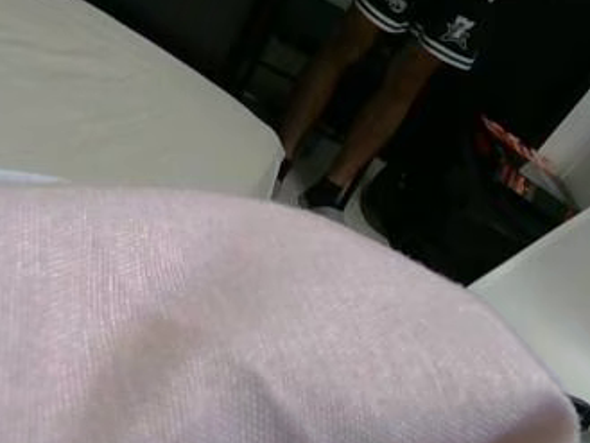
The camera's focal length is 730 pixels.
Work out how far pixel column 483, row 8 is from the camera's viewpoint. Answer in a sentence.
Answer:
The depth at pixel column 483, row 8 is 1.47 m.
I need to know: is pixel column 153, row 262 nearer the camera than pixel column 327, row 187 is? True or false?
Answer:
true
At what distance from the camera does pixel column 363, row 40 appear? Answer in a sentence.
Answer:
The distance from the camera to pixel column 363, row 40 is 1.56 m.
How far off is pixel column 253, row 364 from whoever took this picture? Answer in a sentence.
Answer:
The z-distance from the camera to pixel column 253, row 364 is 0.07 m.
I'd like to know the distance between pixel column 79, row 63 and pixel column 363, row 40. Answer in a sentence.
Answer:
The 3D distance between pixel column 79, row 63 and pixel column 363, row 40 comes to 0.69 m.
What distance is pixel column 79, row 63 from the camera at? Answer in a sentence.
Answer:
Seen from the camera, pixel column 79, row 63 lies at a depth of 1.06 m.
